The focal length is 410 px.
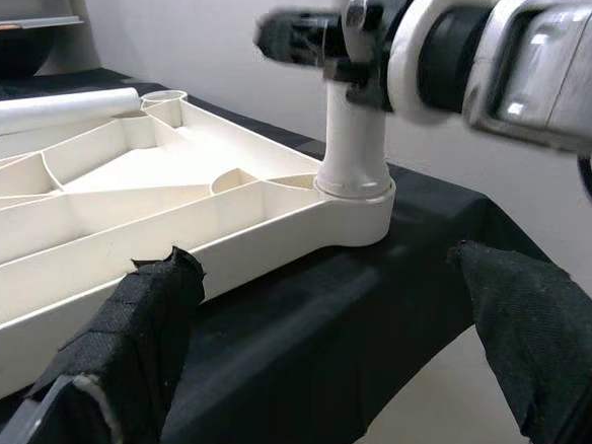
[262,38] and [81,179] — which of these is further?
[81,179]

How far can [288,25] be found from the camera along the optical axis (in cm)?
24.0

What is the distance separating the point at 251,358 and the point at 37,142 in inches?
14.46

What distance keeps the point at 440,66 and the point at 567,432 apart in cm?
15.2

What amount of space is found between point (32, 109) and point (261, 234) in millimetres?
339

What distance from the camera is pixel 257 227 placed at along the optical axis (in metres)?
0.255

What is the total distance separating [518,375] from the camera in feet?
0.245

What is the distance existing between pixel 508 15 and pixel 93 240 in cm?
22.8

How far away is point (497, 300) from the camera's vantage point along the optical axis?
8.3 cm

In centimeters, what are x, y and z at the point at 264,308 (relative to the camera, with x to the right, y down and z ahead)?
(-2.0, 5.4, 25.5)

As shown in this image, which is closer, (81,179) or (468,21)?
(468,21)

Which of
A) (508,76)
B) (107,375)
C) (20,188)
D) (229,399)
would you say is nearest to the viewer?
(107,375)

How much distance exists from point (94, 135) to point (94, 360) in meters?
0.435

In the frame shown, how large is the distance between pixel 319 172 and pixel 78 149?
0.268 m

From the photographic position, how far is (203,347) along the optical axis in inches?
9.02

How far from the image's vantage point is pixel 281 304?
0.852 feet

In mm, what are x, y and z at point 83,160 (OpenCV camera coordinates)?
(-218, -63, 425)

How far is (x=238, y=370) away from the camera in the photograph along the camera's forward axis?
21.9 cm

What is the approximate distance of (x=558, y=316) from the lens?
0.068 metres

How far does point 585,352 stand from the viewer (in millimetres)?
61

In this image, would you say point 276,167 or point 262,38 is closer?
point 262,38

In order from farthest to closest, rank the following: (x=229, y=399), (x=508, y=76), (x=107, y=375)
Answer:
(x=229, y=399), (x=508, y=76), (x=107, y=375)

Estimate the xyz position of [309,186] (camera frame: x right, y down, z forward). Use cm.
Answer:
(1.1, -2.9, 32.8)
